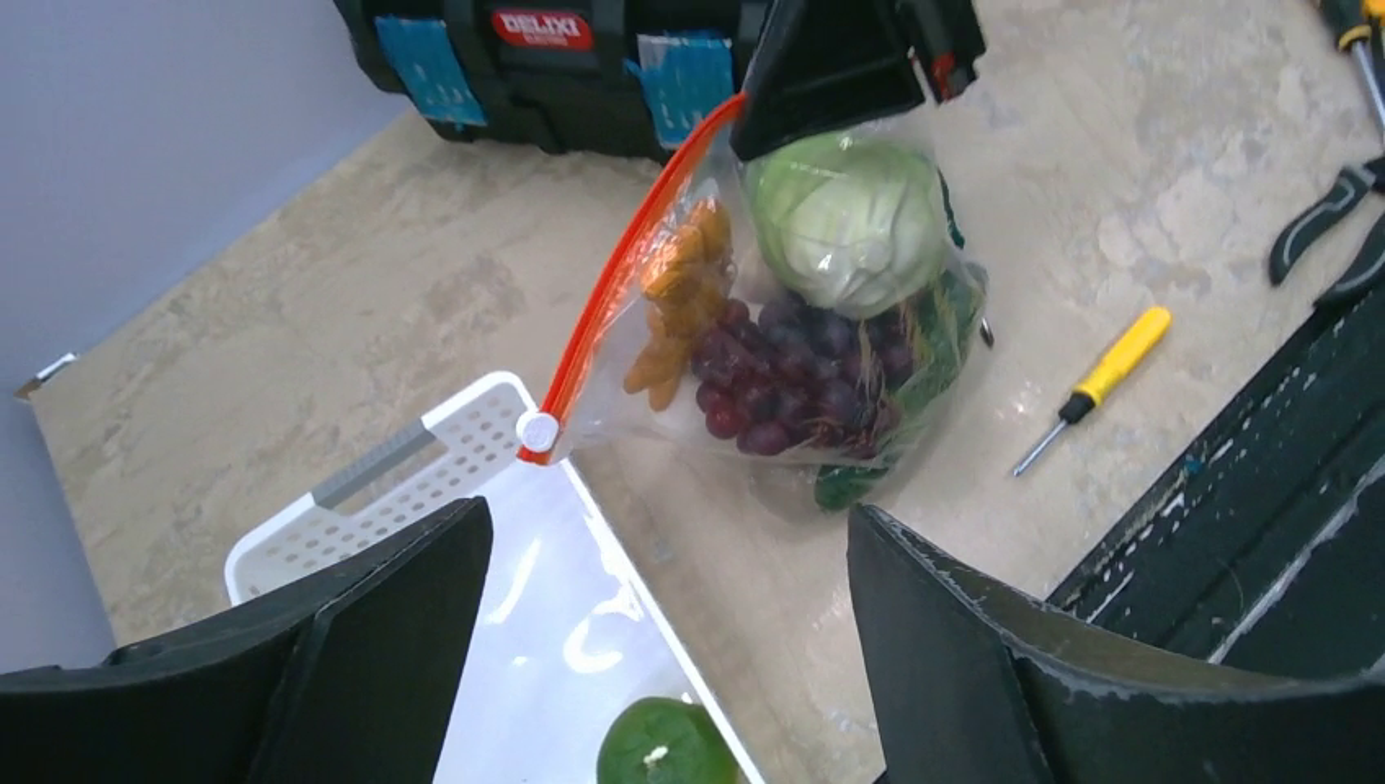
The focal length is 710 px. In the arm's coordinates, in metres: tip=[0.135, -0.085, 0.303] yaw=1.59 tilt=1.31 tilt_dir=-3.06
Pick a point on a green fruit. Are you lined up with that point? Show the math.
Green fruit: at (660, 747)
Where the gripper would land, going straight down: (798, 663)
Error right in the picture: about -0.066 m
Error up in the picture: about -0.045 m
Picture right, in the arm's axes = (cos(yaw), sin(yaw)) = (cos(1.59), sin(1.59)) = (-0.019, 1.000)
Picture up, in the arm's axes = (-sin(yaw), cos(yaw)) = (-1.000, -0.019)
Move = error right * picture right + error up * picture up = -0.066 * (-0.019, 1.000) + (-0.045) * (-1.000, -0.019) = (0.046, -0.065) m
Goal = tip + move = (0.135, -0.085) + (0.046, -0.065) = (0.181, -0.150) m
Distance to move = sqrt(0.046^2 + (-0.065)^2) = 0.080 m
Lined up (within 0.02 m)? 0.080 >= 0.02, so no
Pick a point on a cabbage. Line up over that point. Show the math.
Cabbage: at (843, 191)
Where the gripper would land, going straight down: (798, 663)
Error right in the picture: about 0.048 m
Error up in the picture: about 0.176 m
Picture right, in the arm's axes = (cos(yaw), sin(yaw)) = (cos(1.59), sin(1.59)) = (-0.019, 1.000)
Picture up, in the arm's axes = (-sin(yaw), cos(yaw)) = (-1.000, -0.019)
Move = error right * picture right + error up * picture up = 0.048 * (-0.019, 1.000) + 0.176 * (-1.000, -0.019) = (-0.177, 0.045) m
Goal = tip + move = (0.135, -0.085) + (-0.177, 0.045) = (-0.042, -0.040) m
Distance to move = sqrt((-0.177)^2 + 0.045^2) = 0.183 m
Lined up before the move (within 0.02 m)? 0.183 >= 0.02, so no
